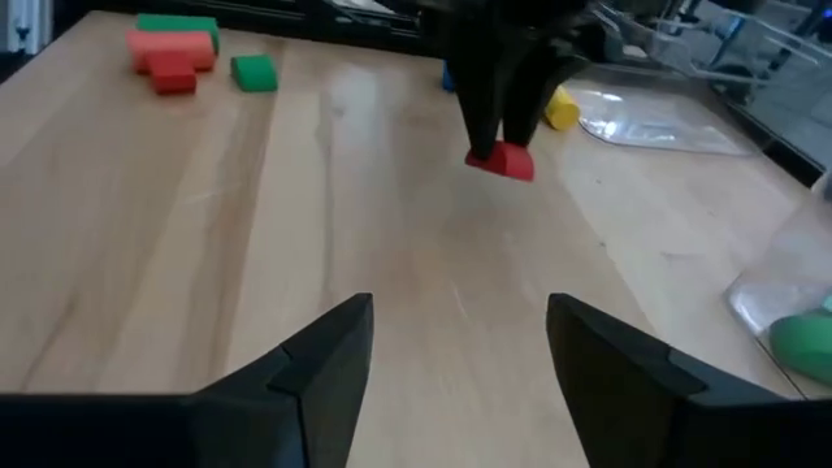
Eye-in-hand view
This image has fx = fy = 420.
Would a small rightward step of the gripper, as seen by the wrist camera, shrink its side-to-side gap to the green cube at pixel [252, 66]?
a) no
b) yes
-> a
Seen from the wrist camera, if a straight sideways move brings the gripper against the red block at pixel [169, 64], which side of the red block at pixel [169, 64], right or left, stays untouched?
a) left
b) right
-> a
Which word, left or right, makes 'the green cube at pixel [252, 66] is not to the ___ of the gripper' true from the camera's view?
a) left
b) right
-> b
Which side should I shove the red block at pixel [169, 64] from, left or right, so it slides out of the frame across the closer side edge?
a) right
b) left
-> a
